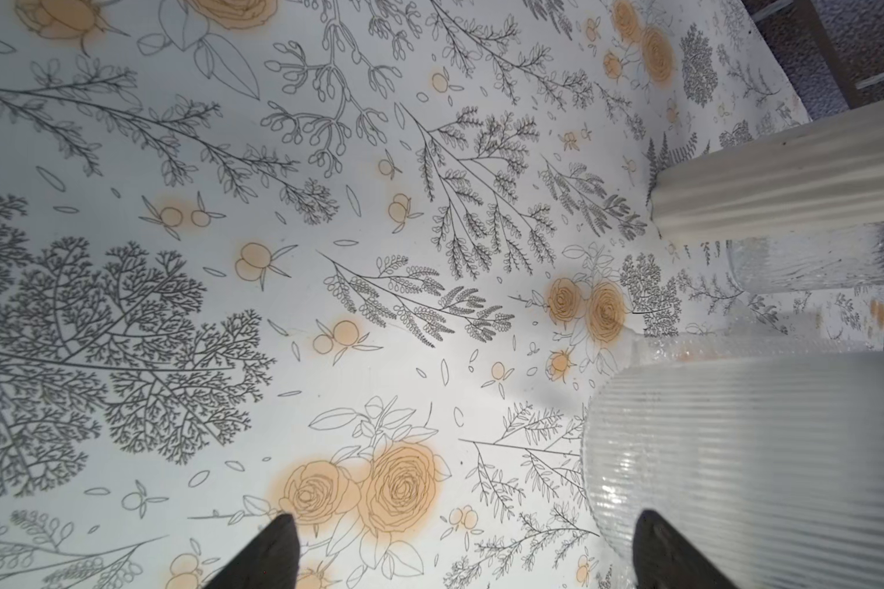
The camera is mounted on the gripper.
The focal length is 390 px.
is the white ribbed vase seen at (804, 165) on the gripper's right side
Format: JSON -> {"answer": true}
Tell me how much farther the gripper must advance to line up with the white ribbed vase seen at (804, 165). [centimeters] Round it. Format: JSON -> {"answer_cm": 16}
